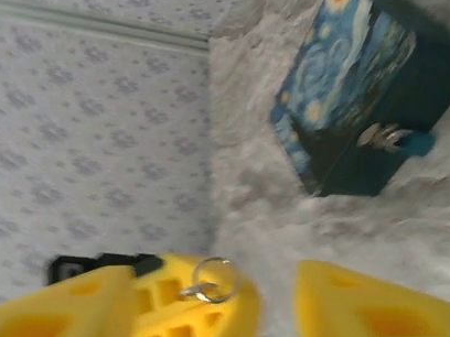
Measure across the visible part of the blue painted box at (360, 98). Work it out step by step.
Real size ~ 14.9 cm
Endpoints: (294, 62), (433, 138)
Size in the image = sqrt((433 - 294)**2 + (138 - 62)**2) = 158 px
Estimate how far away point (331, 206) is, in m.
0.483
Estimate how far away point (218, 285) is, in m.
0.164
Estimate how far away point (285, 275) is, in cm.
55.3
